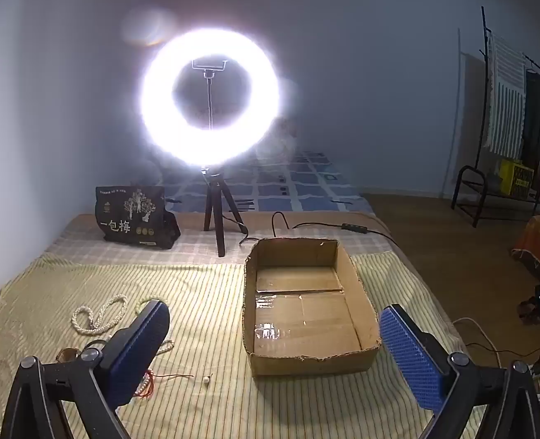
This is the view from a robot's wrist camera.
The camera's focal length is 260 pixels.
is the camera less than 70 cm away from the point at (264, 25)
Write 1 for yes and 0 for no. 0
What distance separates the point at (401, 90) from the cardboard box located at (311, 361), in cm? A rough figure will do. They're about 197 cm apart.
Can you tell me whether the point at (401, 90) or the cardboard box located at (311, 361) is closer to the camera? The cardboard box located at (311, 361), by the look of it.
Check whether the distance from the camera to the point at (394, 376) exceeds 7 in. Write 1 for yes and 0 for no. 1
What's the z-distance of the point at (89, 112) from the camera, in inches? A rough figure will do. 28 in.
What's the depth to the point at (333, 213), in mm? Approximately 765 mm.
